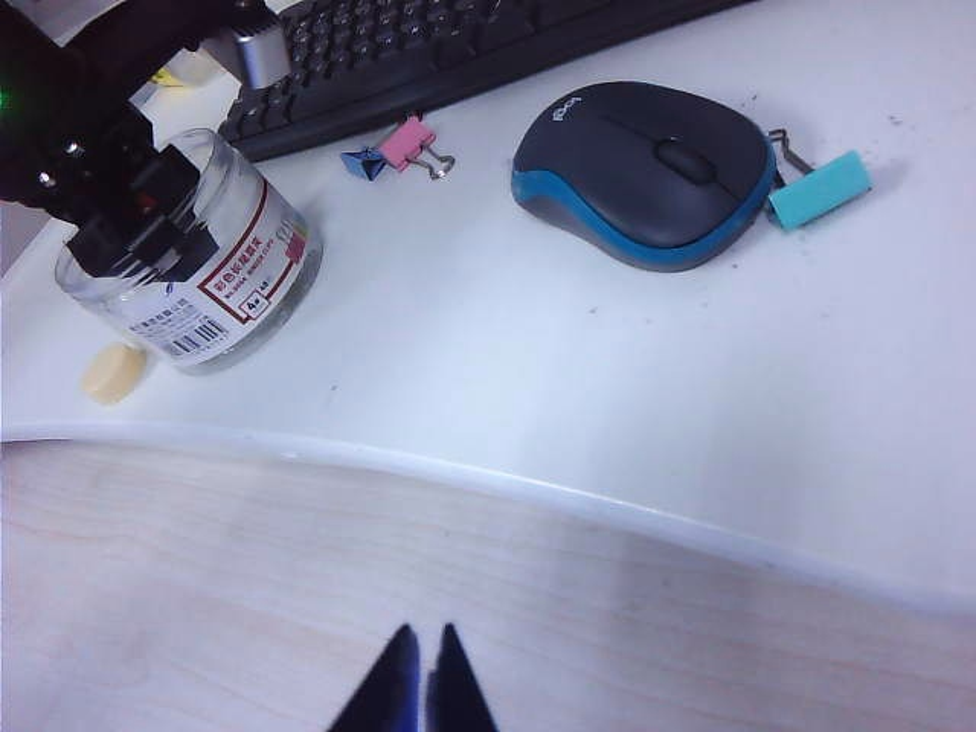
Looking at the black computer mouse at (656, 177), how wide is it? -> Around 56 millimetres.
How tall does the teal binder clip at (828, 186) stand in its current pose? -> Around 15 millimetres.
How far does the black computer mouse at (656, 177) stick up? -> Around 38 millimetres.
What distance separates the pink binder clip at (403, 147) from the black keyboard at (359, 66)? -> Around 81 millimetres.
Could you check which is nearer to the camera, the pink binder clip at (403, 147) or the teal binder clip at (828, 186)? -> The teal binder clip.
